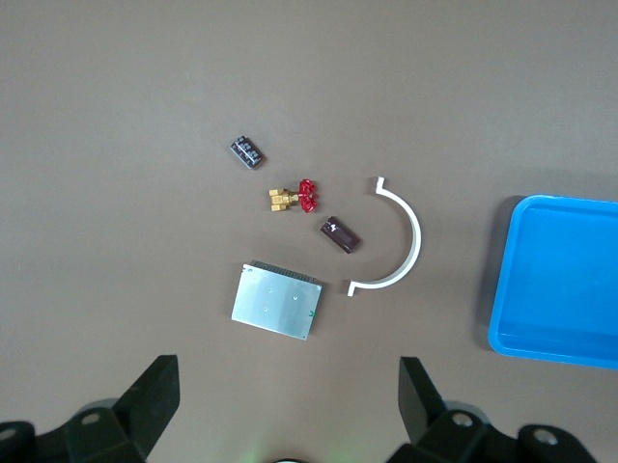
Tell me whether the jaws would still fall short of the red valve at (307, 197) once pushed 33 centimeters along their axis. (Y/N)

Y

